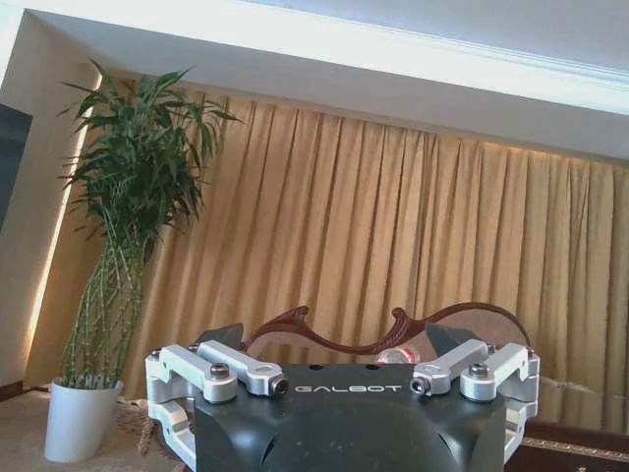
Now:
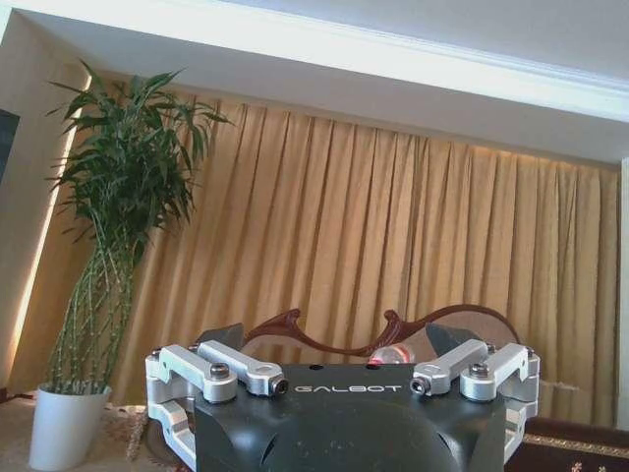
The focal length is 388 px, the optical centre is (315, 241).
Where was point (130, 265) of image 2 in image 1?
[140, 263]
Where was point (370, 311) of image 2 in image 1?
[378, 308]
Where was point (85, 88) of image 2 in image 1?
[96, 88]
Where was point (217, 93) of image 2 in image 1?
[226, 91]
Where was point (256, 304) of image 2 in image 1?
[264, 301]
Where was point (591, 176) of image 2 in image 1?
[604, 172]
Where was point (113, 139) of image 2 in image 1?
[123, 137]
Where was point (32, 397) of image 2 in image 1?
[47, 390]
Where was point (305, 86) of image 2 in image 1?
[313, 83]
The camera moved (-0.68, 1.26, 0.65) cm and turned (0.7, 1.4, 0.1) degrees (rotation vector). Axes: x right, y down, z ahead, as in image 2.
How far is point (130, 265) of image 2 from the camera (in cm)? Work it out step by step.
Match in image 1: (140, 263)
Lens distortion: small
With the camera's turn undone = (140, 263) rotated by (-0.7, -1.4, -0.1) degrees = (128, 268)
Parallax in y = 268 − 265 = 3 px, too small to triangulate
Depth by eye ≈ 211.1 cm
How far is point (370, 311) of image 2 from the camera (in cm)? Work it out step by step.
Match in image 1: (378, 308)
Lens distortion: small
With the camera's turn undone = (378, 308) rotated by (-0.7, -1.4, -0.1) degrees = (369, 313)
Parallax in y = 313 − 311 = 2 px, too small to triangulate
Depth by eye ≈ 274.0 cm
